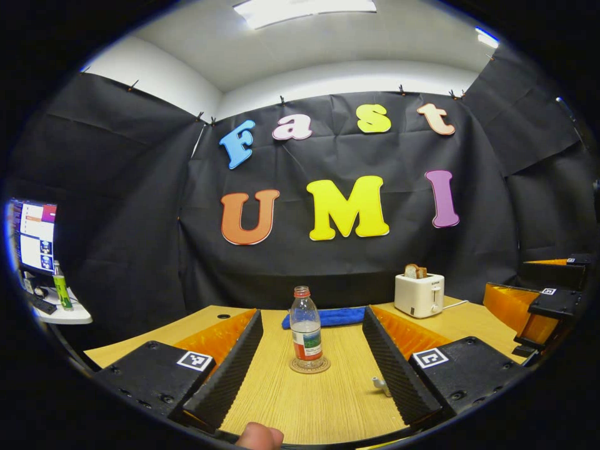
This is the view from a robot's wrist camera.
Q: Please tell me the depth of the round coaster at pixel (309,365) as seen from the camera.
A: The round coaster at pixel (309,365) sits about 11.9 in away.
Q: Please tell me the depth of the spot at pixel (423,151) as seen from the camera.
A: The spot at pixel (423,151) sits about 31.1 in away.
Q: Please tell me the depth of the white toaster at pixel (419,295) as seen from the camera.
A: The white toaster at pixel (419,295) sits about 20.1 in away.
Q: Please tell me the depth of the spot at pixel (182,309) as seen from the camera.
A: The spot at pixel (182,309) sits about 30.7 in away.
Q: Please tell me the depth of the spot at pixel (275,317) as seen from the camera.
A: The spot at pixel (275,317) sits about 25.7 in away.
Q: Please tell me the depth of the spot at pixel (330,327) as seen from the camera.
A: The spot at pixel (330,327) sits about 21.3 in away.
